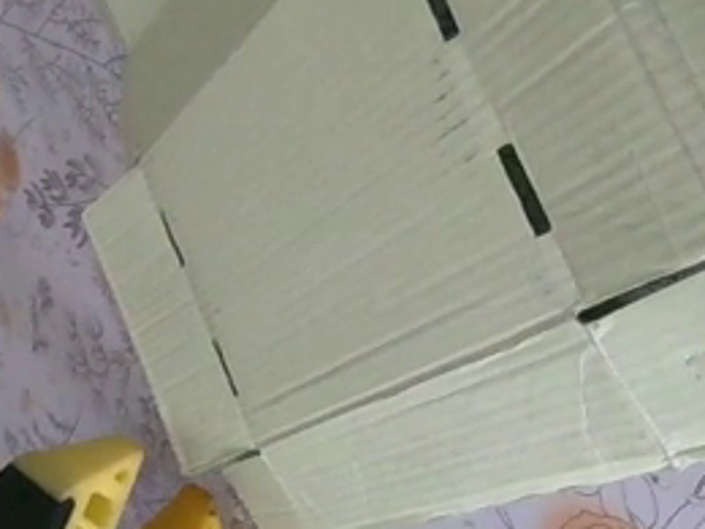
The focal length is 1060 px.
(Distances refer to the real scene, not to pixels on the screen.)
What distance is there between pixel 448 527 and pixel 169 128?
0.145 metres

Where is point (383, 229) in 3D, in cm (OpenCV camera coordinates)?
(0.7, -0.8, 25.9)

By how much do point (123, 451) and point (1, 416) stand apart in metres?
0.267

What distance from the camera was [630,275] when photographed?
207 millimetres

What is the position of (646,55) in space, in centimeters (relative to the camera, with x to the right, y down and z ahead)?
(5.2, -3.7, 19.3)

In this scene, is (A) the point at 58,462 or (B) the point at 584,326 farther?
(A) the point at 58,462

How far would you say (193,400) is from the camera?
35.2cm

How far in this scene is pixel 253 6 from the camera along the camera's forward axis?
0.287 metres

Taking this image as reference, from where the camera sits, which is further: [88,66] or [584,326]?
[88,66]

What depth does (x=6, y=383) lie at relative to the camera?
1.843 ft

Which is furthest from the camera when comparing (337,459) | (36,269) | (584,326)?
(36,269)

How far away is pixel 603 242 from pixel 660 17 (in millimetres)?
44

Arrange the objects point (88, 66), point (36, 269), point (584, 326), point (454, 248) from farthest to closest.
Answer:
1. point (36, 269)
2. point (88, 66)
3. point (454, 248)
4. point (584, 326)

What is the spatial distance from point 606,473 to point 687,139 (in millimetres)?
83

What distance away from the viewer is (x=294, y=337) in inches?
11.85

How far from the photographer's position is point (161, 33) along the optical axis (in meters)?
0.335

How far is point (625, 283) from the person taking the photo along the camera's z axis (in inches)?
8.21

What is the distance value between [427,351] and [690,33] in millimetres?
102

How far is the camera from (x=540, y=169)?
216 millimetres

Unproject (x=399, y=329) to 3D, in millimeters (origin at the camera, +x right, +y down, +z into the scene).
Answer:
(11, 16, 265)

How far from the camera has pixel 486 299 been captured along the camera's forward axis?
9.42 inches

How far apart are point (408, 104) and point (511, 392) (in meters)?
0.069

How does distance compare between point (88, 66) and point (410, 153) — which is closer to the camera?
point (410, 153)
